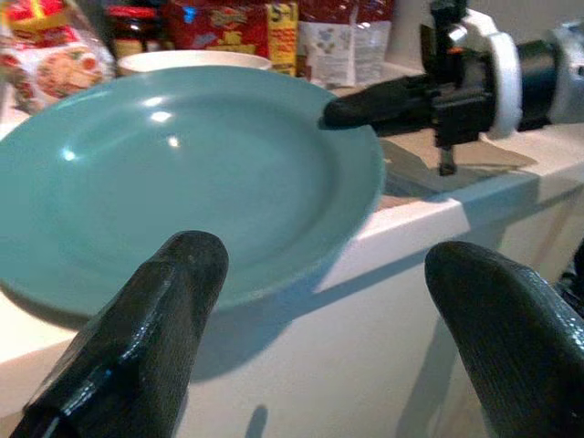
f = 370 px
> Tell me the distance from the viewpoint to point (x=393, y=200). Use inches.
I'd estimate 10.6 inches.
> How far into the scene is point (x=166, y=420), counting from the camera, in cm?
6.9 centimeters from the camera.
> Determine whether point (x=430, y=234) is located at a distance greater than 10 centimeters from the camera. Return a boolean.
True
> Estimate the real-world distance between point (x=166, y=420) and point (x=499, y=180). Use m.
About 0.325 meters apart.
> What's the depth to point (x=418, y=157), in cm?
I'd estimate 34.5 centimeters.
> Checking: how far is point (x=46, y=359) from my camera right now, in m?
Estimated at 0.156 meters.
